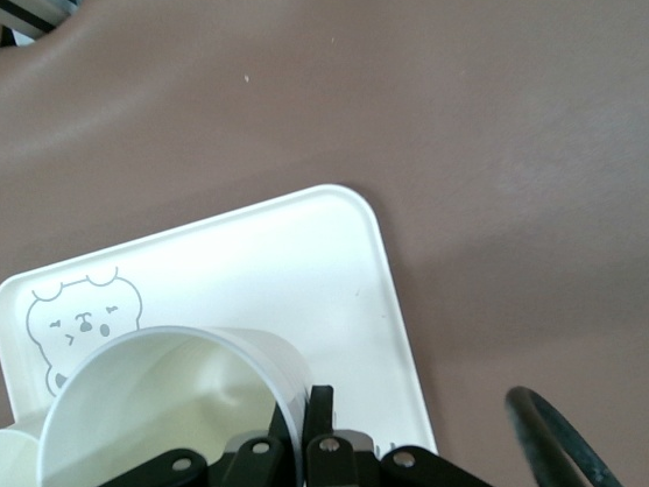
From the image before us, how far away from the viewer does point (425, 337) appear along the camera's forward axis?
293 mm

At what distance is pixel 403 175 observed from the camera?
0.29 metres

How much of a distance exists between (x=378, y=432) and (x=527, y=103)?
0.23 meters

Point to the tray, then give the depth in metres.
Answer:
[308,277], 0.305 metres

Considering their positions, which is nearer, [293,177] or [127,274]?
[293,177]

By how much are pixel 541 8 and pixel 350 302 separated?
0.22 m

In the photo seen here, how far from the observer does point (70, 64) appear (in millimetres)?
341

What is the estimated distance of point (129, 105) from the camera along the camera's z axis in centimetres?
33.3

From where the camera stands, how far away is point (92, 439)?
145 millimetres

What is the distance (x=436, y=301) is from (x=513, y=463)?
0.12m

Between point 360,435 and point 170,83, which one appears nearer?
point 360,435

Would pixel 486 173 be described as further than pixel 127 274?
No

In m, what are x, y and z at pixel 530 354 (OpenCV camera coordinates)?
(0.130, 0.070, 0.280)

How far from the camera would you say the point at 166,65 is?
326 mm

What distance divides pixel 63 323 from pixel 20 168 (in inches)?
4.93

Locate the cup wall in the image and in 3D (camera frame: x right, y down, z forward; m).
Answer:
(156, 420), at (-0.064, 0.068, 0.173)

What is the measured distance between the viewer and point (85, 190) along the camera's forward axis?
34.2 cm

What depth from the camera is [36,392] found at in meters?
0.35

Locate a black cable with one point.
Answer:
(564, 454)

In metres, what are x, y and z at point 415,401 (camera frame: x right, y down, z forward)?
(0.060, 0.103, 0.293)
